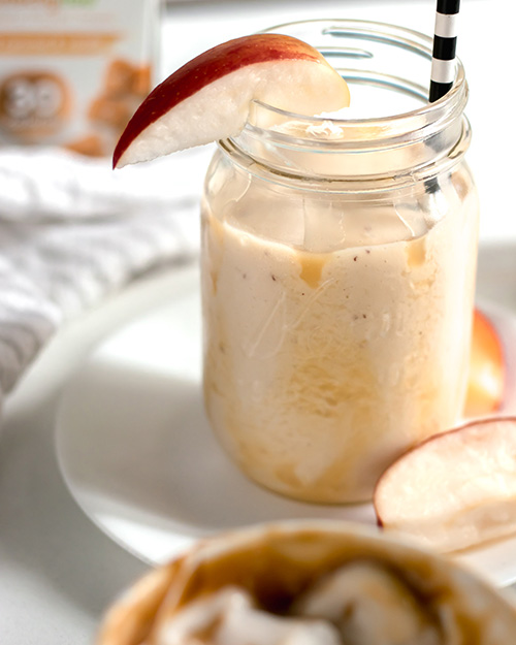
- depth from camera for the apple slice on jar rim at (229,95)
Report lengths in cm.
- The camera is separated from the apple slice on jar rim at (229,95) by 41 cm.
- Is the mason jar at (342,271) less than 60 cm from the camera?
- yep
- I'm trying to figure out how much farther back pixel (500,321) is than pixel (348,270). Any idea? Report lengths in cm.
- Along the viewing axis, pixel (500,321) lies beyond pixel (348,270) by 10 cm.
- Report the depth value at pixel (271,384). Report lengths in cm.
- Pixel (271,384) has a depth from the camera of 44 cm.
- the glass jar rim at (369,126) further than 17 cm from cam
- yep
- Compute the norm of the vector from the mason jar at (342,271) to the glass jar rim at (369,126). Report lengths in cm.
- As the crow flies, the mason jar at (342,271) to the glass jar rim at (369,126) is 4 cm.
